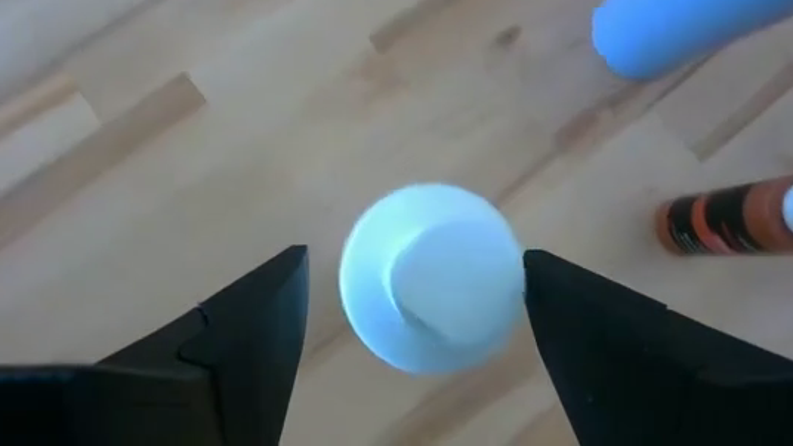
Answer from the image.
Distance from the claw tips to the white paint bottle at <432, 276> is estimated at 0.012 meters.
